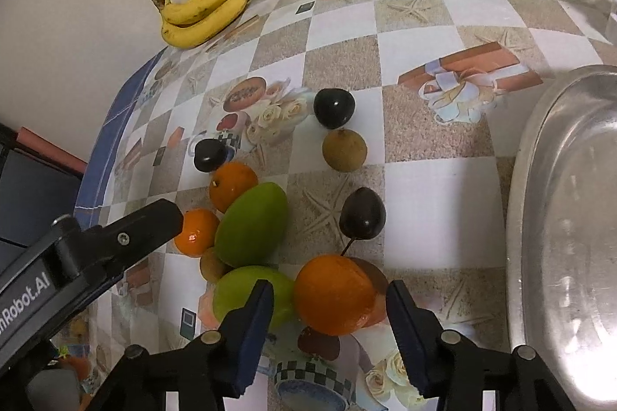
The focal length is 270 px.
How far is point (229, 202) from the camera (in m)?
0.167
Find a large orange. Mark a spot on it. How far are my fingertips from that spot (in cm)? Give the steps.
Where the fingertips would meet: at (329, 291), depth ≈ 12.9 cm
Large orange: at (334, 294), depth ≈ 11.5 cm
Forward = object depth − fingertip depth = 11.5 − 12.9 = -1.4 cm
Right of the fingertips ≈ 0.2 cm
Down from the fingertips ≈ -0.3 cm
Distance = √(forward² + right² + down²) = √((-1.4)² + 0.2² + (-0.3)²) = 1.4 cm
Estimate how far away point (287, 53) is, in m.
0.221
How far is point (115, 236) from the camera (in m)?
0.073
